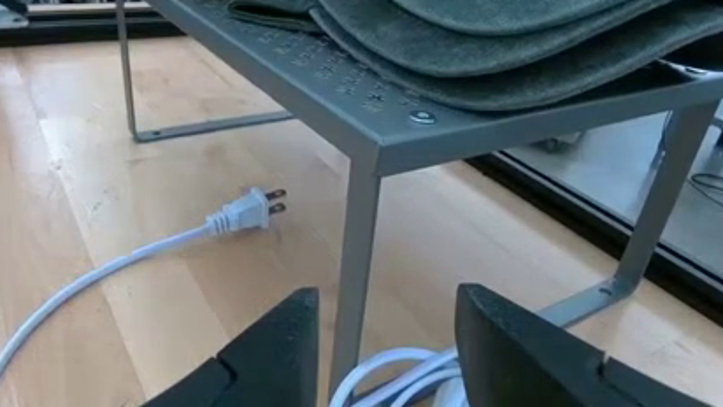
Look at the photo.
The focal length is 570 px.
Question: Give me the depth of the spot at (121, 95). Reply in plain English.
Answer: Depth: 530 mm.

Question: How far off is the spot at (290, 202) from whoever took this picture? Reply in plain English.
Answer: About 399 mm.

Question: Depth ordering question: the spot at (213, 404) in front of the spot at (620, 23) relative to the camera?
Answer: yes

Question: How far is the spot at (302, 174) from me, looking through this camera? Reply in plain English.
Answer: Roughly 437 mm from the viewpoint.

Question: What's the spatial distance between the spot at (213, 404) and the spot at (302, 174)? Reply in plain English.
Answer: Around 381 mm.

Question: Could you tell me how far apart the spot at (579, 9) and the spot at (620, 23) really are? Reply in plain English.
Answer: Approximately 32 mm.

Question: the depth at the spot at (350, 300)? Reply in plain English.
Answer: It's about 211 mm away.

